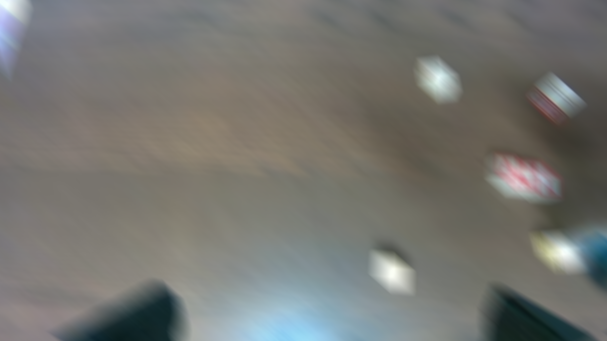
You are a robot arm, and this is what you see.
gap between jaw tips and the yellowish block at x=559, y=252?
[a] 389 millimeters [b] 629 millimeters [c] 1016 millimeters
a
